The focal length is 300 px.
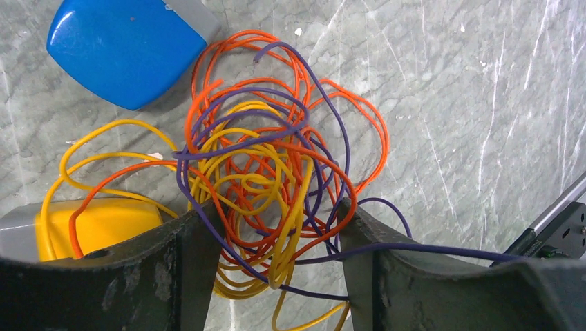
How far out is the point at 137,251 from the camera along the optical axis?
80 millimetres

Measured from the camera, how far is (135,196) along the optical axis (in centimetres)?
13.2

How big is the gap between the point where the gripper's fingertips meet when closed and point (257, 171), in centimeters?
2.0

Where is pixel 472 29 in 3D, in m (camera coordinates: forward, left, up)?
(0.218, -0.133, 0.102)

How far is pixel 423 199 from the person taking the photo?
222mm

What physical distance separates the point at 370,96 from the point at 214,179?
10.8 cm

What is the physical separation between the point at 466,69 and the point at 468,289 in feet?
0.74

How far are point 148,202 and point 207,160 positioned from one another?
0.03 metres

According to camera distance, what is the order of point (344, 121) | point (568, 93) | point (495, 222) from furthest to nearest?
point (568, 93) > point (495, 222) > point (344, 121)

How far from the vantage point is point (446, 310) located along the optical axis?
0.05m

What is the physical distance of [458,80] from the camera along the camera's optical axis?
8.66 inches

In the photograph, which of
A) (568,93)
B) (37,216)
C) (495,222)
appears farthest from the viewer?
(568,93)

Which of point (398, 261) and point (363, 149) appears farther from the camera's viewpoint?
point (363, 149)

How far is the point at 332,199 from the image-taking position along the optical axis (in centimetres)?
18.2

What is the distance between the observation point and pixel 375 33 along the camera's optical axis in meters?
0.18

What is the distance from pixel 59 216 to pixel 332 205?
0.13 m

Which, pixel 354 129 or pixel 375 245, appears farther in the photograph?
pixel 354 129

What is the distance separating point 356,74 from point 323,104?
3.0 cm

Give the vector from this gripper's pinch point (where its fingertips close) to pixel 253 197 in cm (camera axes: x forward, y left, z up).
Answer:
(0.3, 1.3, 0.2)

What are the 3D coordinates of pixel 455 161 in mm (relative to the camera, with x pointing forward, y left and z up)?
(232, -127, 5)

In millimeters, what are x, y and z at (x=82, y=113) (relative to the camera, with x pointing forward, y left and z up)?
(121, 86, 22)

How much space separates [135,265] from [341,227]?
3.44 inches

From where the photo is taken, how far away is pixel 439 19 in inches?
7.96

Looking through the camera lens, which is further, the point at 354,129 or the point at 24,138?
the point at 354,129

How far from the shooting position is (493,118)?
0.806ft

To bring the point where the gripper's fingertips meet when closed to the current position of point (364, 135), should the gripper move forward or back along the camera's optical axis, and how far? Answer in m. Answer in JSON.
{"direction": "forward", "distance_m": 0.039}

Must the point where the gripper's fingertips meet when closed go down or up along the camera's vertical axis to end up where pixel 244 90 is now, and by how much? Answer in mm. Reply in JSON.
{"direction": "up", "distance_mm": 54}
